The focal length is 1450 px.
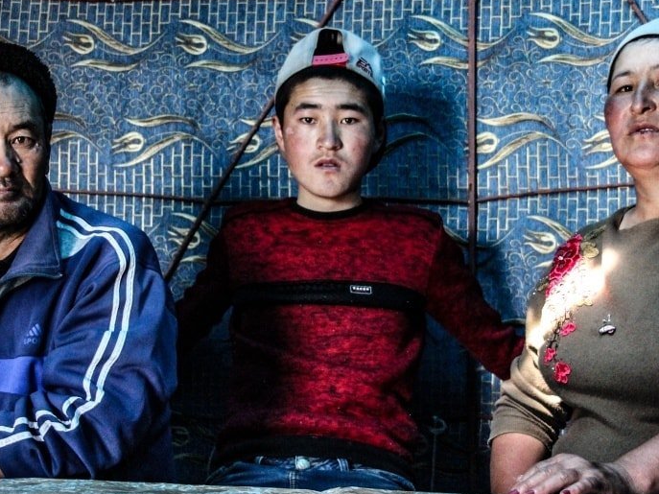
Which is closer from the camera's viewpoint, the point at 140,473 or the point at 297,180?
the point at 140,473

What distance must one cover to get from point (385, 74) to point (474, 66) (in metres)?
0.20

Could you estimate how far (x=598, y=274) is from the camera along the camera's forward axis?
2349 millimetres

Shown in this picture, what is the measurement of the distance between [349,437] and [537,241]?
29.4 inches

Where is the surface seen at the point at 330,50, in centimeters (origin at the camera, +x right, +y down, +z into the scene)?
(0, -39, 286)

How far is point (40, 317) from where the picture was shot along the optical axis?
2241 millimetres

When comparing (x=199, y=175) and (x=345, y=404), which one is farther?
(x=199, y=175)

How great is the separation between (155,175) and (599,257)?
4.09 ft

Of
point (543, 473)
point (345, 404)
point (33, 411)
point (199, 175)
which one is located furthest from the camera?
point (199, 175)

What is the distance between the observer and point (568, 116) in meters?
3.16

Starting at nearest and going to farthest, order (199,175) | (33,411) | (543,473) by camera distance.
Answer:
(543,473)
(33,411)
(199,175)

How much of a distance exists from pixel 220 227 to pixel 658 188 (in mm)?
990

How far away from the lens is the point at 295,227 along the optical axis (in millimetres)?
2827

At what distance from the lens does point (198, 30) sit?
131 inches

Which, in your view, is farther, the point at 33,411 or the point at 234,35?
the point at 234,35

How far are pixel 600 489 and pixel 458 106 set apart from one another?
1.52 metres

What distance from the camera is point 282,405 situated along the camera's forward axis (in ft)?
8.78

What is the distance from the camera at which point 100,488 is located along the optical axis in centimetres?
158

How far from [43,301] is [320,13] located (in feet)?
4.21

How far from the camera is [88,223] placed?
2.35m

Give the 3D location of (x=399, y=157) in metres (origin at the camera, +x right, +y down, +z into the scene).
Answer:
(0.16, -0.20, 3.23)

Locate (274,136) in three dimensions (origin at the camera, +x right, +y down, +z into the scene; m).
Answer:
(-0.12, -0.24, 3.12)

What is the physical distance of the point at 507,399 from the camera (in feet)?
8.14
